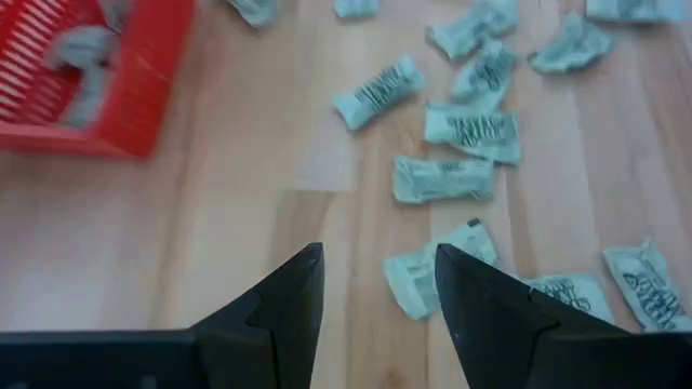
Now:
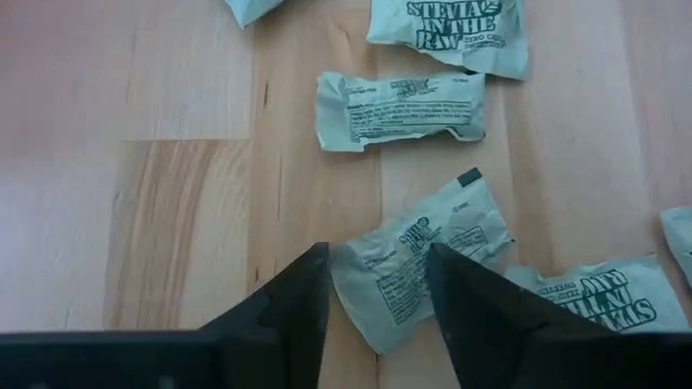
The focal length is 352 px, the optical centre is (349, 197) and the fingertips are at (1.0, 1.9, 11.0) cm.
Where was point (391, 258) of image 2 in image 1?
[431, 267]
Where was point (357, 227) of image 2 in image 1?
[414, 247]
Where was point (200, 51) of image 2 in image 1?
[325, 141]
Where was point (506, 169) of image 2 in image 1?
[506, 217]
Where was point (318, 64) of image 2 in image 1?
[393, 151]
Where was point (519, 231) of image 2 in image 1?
[514, 254]
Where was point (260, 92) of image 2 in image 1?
[358, 165]
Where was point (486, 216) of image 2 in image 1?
[483, 245]
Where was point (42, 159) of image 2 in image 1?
[234, 199]
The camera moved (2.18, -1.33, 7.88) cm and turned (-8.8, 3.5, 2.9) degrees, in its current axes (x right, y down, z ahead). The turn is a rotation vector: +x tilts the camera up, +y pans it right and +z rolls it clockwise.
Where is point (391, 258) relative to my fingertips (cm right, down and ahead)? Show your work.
Match in image 1: (431, 267)
Lens distortion: small
Corrected for the turn = (431, 267) rotated by (8.8, -3.5, -2.9) degrees = (409, 208)
Shift in y = 208 − 258 = -50 px
Pixels from centre = 208 − 197 = 11 px
Depth = (focal length × move down − pixels from centre × move ahead) / shift = (352 × (-1.33) − 11 × 7.88) / (-50) = (-468.16 − 86.68) / (-50) = -554.84 / (-50) = 11.1 cm
Right of the camera = (x − centre x) × depth / focal length = (391 − 349) × 11.1 / 352 = 1.3 cm
Down from the camera = (y − centre y) × depth / focal length = (258 − 197) × 11.1 / 352 = 1.9 cm
Offset = (right, down, depth) − fingertips = (1.3, 1.9, 11.1) − (1.0, 1.9, 11.0) = (0.3, 0.0, 0.1) cm
Is that point where the fingertips would close? yes
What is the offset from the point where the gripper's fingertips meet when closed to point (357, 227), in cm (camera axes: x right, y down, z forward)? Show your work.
Match in image 1: (414, 247)
Lens distortion: small
Corrected for the turn = (414, 247) rotated by (8.8, -3.5, -2.9) degrees = (393, 190)
Shift in y = 190 − 227 = -37 px
Pixels from centre = 190 − 197 = -7 px
Depth = (focal length × move down − pixels from centre × move ahead) / shift = (352 × (-1.33) − (-7) × 7.88) / (-37) = (-468.16 − (-55.16)) / (-37) = -413 / (-37) = 11.2 cm
Right of the camera = (x − centre x) × depth / focal length = (357 − 349) × 11.2 / 352 = 0.3 cm
Down from the camera = (y − centre y) × depth / focal length = (227 − 197) × 11.2 / 352 = 1.0 cm
Offset = (right, down, depth) − fingertips = (0.3, 1.0, 11.2) − (1.0, 1.9, 11.0) = (-0.7, -0.9, 0.2) cm
Is that point where the fingertips would close? maybe
